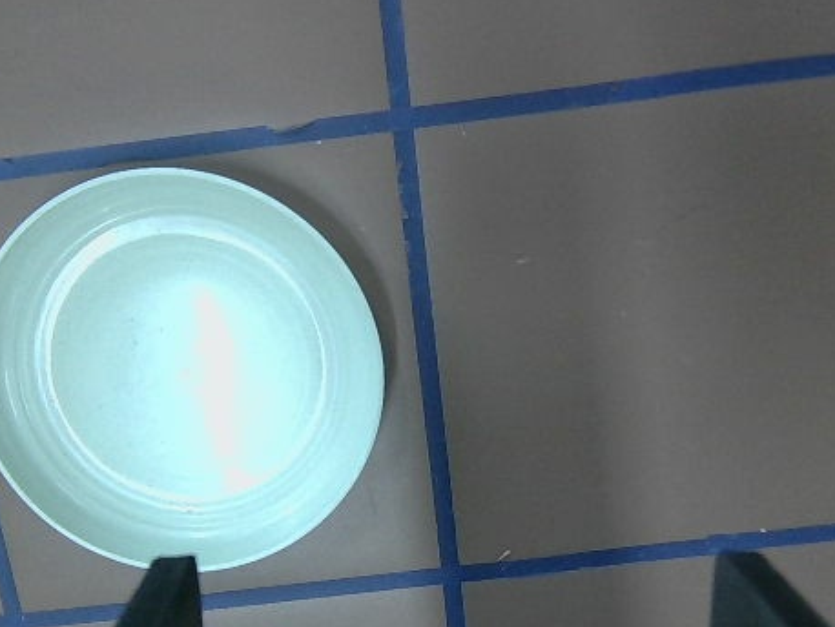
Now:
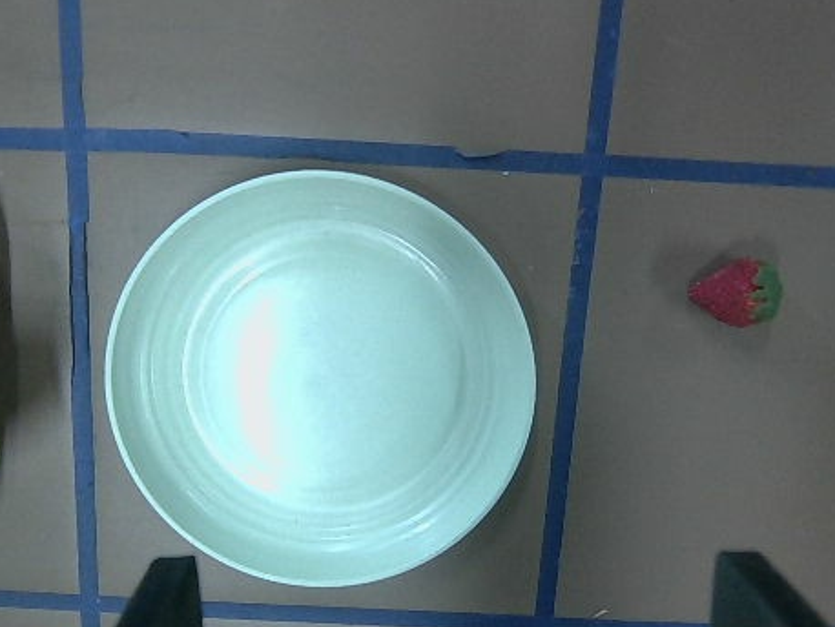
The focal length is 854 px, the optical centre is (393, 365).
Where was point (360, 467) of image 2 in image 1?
[238, 450]
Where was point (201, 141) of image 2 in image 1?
[25, 164]
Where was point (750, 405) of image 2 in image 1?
[607, 328]
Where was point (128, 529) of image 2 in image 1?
[34, 546]
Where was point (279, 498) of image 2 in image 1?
[168, 492]
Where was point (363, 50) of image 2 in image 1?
[158, 49]
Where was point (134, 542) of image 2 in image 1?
[42, 558]
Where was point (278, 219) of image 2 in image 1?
[106, 225]
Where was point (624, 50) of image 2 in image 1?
[407, 3]
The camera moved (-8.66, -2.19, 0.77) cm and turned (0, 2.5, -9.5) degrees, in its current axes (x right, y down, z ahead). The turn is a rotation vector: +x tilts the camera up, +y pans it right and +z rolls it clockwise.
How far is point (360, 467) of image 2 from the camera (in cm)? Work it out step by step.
In image 1: (238, 450)
Lens distortion: small
With the camera's turn undone = (238, 450) rotated by (0, -2.5, 9.5) degrees = (187, 421)
Shift in x = 187 - 360 = -173 px
Pixels from centre = 187 - 393 = -206 px
Depth = (focal length * move right - pixels from centre * move ahead) / shift = (854 * (-8.66) - (-206) * 0.77) / (-173) = (-7395.64 - (-158.62)) / (-173) = -7237.02 / (-173) = 41.8 cm
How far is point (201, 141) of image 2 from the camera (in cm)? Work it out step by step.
In image 1: (25, 164)
Lens distortion: small
With the camera's turn undone = (25, 164) rotated by (0, -2.5, 9.5) degrees = (19, 98)
Shift in x = 19 - 201 = -182 px
Pixels from centre = 19 - 393 = -374 px
Depth = (focal length * move right - pixels from centre * move ahead) / shift = (854 * (-8.66) - (-374) * 0.77) / (-182) = (-7395.64 - (-287.98)) / (-182) = -7107.66 / (-182) = 39.1 cm
